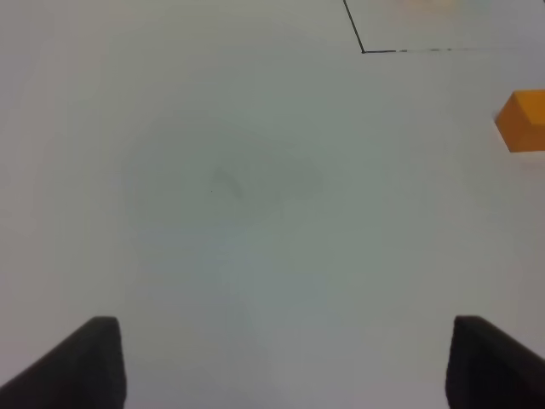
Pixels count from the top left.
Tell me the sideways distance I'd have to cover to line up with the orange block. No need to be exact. Right by 8 inches.
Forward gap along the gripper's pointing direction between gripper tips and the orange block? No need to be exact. 13 inches.
